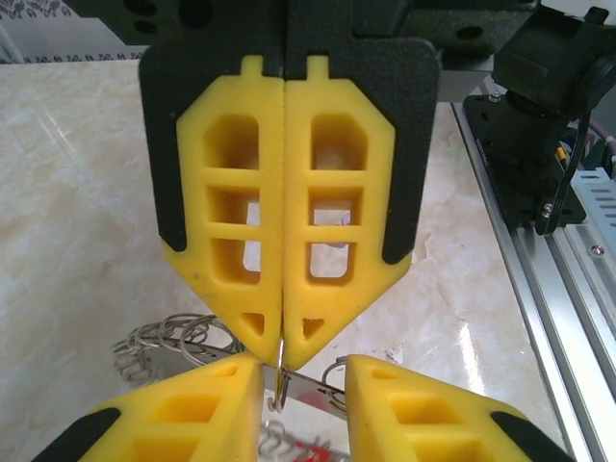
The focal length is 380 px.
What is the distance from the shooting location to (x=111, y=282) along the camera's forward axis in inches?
13.33

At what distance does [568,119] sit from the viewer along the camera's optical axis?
331 millimetres

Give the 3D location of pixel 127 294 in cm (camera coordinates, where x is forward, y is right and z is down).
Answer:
(33.0, -15.2, 5.2)

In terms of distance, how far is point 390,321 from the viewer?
0.982ft

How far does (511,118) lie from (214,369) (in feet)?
1.224

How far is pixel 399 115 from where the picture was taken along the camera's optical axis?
0.065 meters

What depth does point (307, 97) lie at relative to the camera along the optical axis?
6.5cm

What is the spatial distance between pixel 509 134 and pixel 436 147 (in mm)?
77

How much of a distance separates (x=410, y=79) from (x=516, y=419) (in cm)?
5.9

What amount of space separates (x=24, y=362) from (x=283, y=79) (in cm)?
34.3

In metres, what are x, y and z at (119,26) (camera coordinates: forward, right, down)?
(0.089, -0.043, -0.049)

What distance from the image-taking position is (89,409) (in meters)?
0.273

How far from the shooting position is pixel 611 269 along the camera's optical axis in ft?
1.029

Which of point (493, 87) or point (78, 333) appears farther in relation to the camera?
point (493, 87)

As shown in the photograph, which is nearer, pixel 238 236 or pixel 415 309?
pixel 238 236

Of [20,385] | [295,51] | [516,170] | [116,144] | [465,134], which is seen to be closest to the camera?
[295,51]

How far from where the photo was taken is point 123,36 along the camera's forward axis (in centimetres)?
9.5

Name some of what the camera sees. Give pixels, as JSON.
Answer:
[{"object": "keyring", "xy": [171, 342]}]
